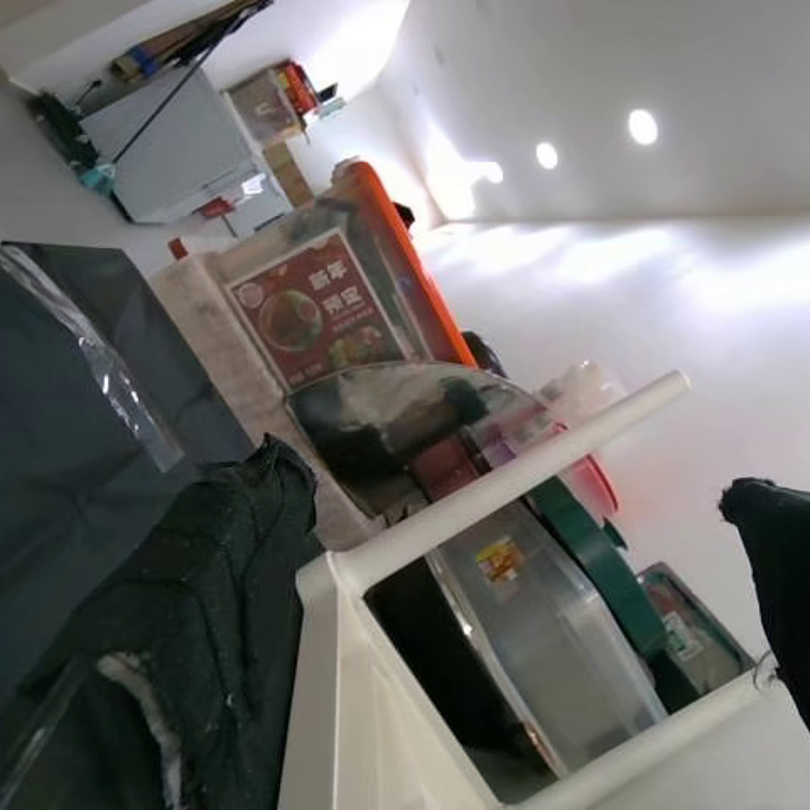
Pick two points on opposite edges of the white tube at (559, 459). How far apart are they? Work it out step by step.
True size ≈ 37.7 cm
Endpoints: (344, 577), (684, 392)
Apparent size = √((684 - 344)² + (577 - 392)²) = 387 px
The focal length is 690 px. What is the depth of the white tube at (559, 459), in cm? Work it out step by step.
Distance from the camera = focal length · true size / apparent size = 690 · 37.7 / 387 = 67.2 cm
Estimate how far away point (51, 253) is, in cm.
48.7
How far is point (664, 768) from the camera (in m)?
0.86
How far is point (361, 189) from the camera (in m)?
1.03
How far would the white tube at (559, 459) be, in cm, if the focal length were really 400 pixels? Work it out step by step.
Distance from the camera = focal length · true size / apparent size = 400 · 37.7 / 387 = 39.0 cm
